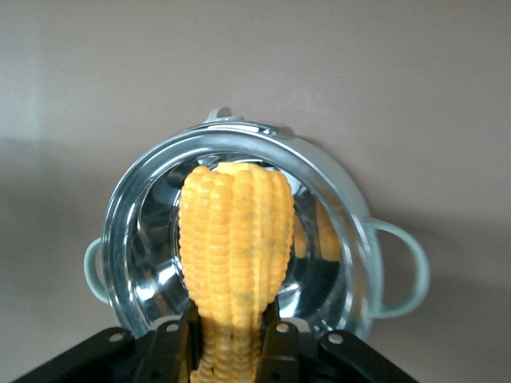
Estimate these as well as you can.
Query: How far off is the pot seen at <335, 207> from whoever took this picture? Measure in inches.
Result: roughly 8.3 in
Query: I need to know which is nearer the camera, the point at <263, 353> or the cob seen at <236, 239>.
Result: the point at <263, 353>
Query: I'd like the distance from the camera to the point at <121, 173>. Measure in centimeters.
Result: roughly 42.1 cm
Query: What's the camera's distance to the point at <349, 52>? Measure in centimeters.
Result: roughly 32.2 cm
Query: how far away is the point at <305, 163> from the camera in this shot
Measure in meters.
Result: roughly 0.212 m
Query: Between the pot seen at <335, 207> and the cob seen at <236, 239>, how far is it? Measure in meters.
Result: roughly 0.104 m
